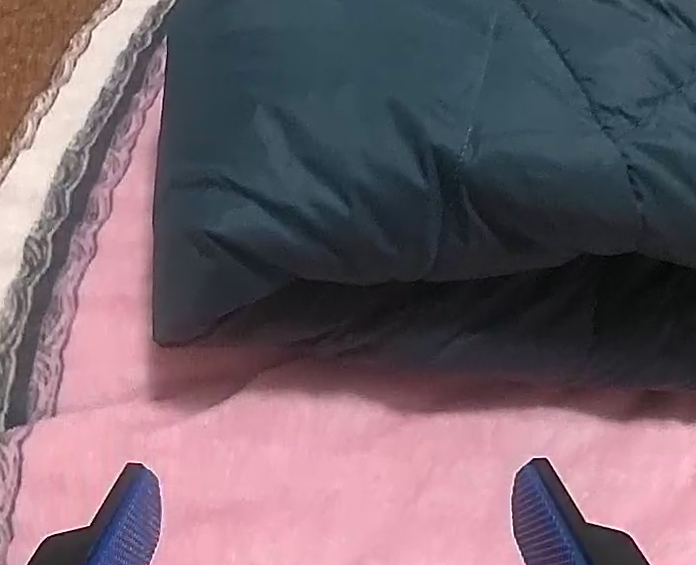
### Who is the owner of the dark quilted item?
The photo cannot show that.

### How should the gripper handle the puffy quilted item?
Grasp a folded edge gently and lift slowly.

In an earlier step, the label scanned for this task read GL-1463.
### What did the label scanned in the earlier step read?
The label scanned in the earlier step read GL-1463.

### is point (141,545) nearer to camera compared to the point seen at (472,86)
yep

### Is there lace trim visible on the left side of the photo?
Yes, lace trim is visible on the left side.

